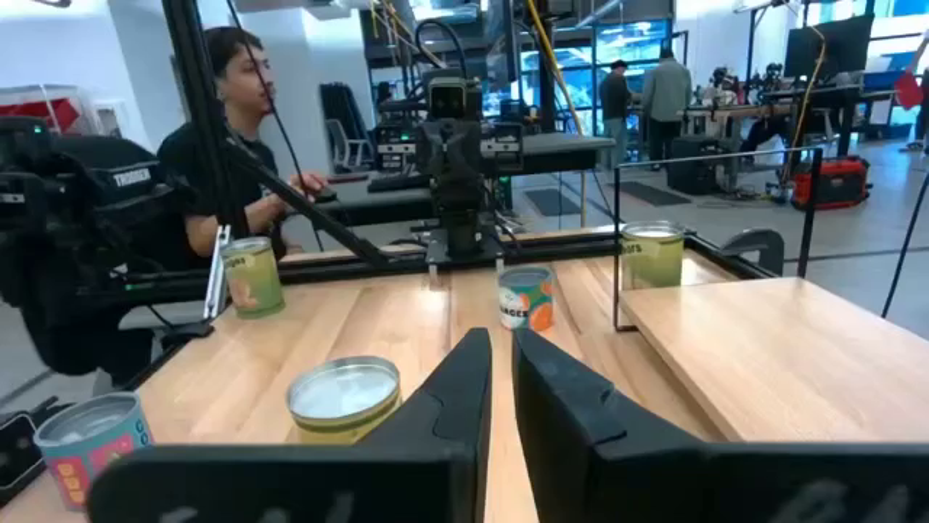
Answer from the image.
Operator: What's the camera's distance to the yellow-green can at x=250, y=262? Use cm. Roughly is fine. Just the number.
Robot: 63
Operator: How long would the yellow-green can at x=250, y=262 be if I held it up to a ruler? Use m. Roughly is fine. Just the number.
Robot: 0.11
